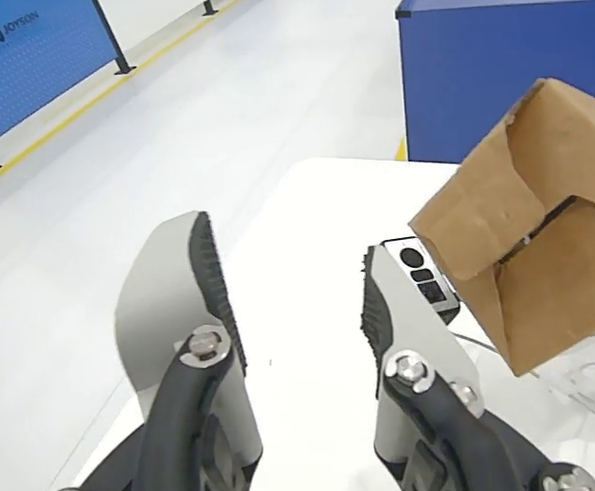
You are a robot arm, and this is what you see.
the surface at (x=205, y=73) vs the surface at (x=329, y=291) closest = the surface at (x=329, y=291)
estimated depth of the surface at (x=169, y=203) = 2.2 m
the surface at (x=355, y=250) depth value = 0.6 m
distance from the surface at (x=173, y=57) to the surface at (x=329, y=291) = 3.7 m
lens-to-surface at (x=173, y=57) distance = 3.7 m
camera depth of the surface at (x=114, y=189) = 2.4 m
